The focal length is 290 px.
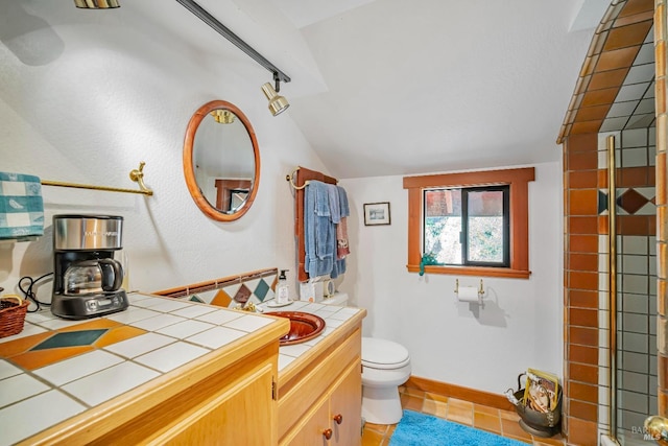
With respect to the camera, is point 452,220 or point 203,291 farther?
point 452,220

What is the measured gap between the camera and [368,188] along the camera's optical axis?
252cm

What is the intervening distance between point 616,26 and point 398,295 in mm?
1946

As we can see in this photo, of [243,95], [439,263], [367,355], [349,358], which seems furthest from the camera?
[439,263]

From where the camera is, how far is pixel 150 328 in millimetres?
667

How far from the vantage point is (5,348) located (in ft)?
1.81

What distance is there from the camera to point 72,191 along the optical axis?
0.91 metres

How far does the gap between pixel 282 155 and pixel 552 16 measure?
145 cm

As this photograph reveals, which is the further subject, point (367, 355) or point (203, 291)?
point (367, 355)

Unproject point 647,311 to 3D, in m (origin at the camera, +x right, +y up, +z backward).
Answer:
(1.53, -0.43, -1.42)

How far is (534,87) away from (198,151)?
168 centimetres

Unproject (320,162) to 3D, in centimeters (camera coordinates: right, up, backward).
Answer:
(-11, 49, -235)

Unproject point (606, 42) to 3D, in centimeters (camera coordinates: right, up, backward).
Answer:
(110, 73, -117)

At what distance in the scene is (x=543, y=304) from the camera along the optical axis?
6.46 feet

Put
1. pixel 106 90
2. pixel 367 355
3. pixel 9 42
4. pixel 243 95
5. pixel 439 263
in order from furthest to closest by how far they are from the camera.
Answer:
pixel 439 263 → pixel 367 355 → pixel 243 95 → pixel 106 90 → pixel 9 42

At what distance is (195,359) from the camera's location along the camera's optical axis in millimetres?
516

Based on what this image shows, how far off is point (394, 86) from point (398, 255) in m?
1.32

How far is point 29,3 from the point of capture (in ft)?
2.65

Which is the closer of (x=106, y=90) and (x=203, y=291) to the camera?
(x=106, y=90)

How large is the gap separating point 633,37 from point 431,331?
1997 millimetres

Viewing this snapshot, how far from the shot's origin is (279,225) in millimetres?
1815

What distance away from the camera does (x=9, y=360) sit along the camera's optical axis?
1.64 feet

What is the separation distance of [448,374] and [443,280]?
28.3 inches
